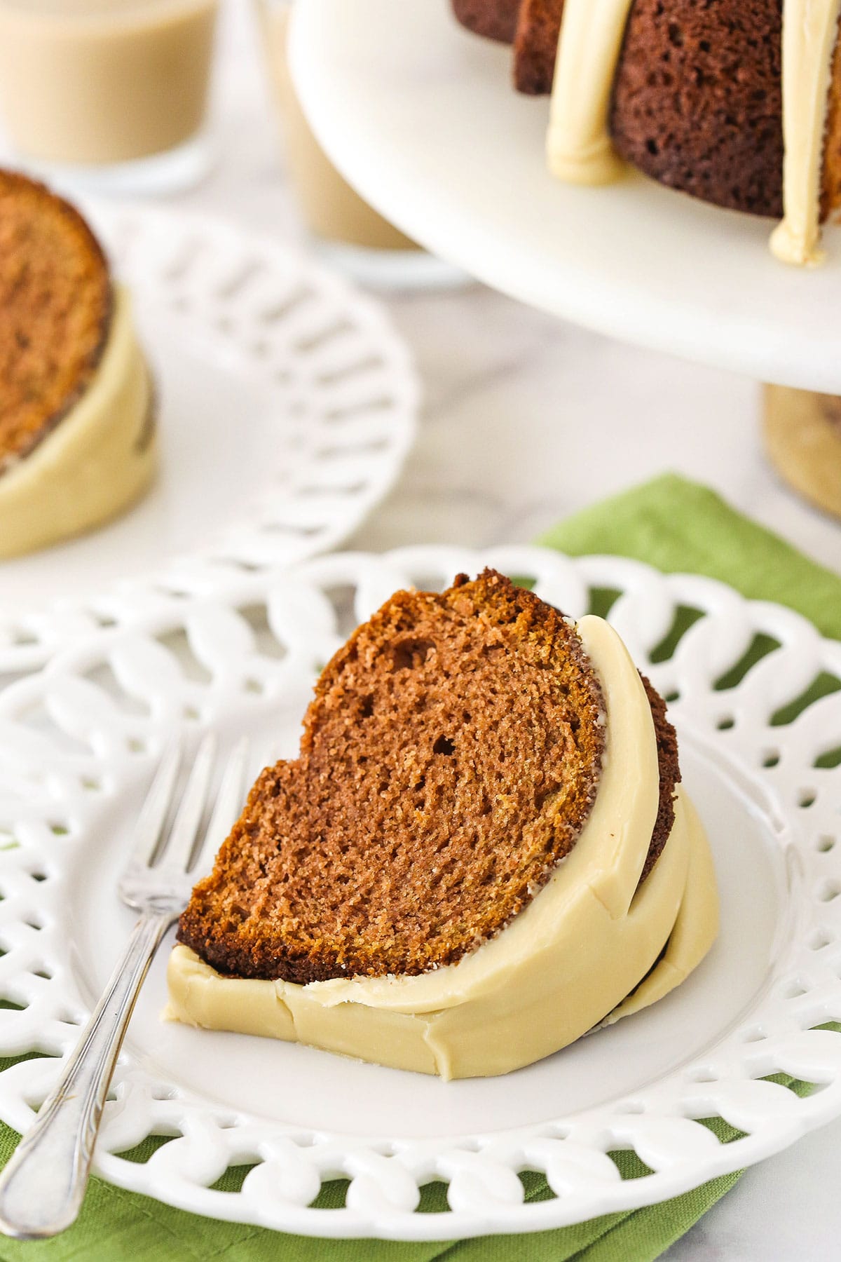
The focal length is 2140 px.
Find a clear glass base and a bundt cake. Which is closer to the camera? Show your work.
Clear glass base: pixel (132, 172), depth ≈ 75.1 cm
Bundt cake: pixel (455, 847), depth ≈ 39.2 cm
Compare the depths: 39.2 < 75.1
Closer to the camera: bundt cake
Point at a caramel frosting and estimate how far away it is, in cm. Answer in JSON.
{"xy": [532, 951], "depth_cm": 37.1}
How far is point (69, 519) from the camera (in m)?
0.56
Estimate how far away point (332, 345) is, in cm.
62.2
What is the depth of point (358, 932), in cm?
39.1
